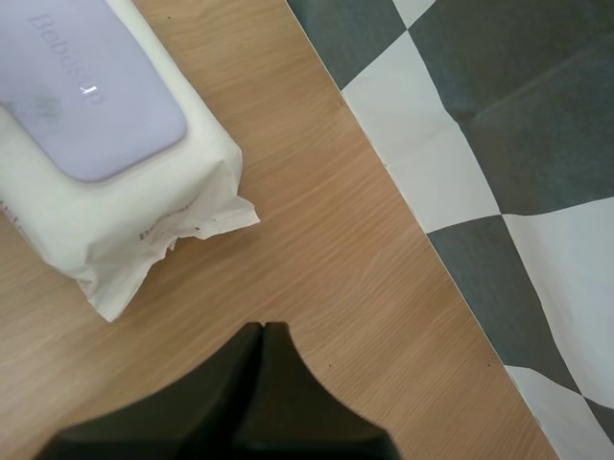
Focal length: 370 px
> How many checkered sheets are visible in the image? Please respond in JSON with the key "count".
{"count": 1}
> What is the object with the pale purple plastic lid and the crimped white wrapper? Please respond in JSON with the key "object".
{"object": "pack of wipes"}
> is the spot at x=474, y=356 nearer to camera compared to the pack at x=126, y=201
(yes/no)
No
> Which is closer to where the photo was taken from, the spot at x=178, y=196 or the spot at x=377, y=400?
The spot at x=178, y=196
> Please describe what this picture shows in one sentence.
A white pack of wipes with a pale lavender lid lies on a wood-grain surface beside a black-and-white checkered sheet, with a dark gripper visible at the bottom edge.
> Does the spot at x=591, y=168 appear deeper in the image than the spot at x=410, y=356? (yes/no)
No
